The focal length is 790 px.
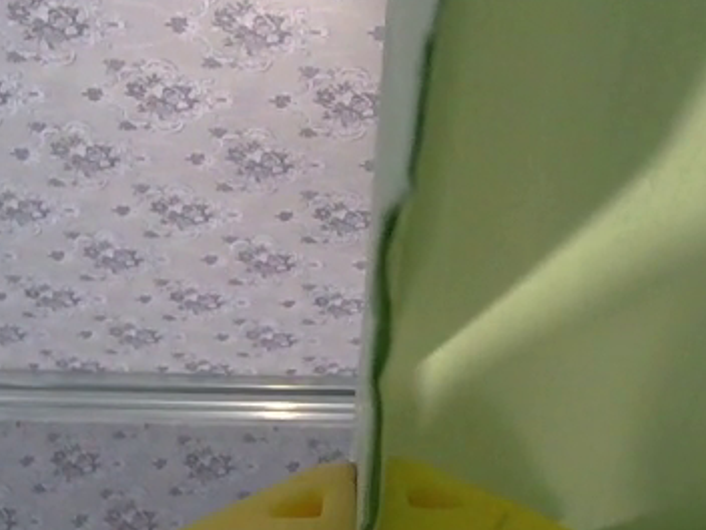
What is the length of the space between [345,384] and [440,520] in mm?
745

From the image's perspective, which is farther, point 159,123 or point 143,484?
point 143,484

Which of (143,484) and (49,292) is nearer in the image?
(49,292)

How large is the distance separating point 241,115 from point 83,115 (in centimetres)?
11.3

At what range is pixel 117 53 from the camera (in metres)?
0.509

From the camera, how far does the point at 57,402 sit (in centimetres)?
80.5

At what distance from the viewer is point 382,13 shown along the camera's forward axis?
19.01 inches

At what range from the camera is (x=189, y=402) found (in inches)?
31.79

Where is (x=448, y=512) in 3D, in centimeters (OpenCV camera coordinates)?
(1.0, 2.5, 8.0)

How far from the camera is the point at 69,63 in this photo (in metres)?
0.515

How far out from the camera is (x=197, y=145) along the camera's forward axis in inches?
22.50

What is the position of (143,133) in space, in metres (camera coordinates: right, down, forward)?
(-0.152, -0.096, 0.563)

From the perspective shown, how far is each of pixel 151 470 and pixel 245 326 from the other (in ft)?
0.575

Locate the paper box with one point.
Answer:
(654, 231)

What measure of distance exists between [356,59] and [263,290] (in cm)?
26.2

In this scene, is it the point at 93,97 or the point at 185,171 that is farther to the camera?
the point at 185,171

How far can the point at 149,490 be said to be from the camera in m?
0.767

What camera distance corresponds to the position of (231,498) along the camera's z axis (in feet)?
2.438
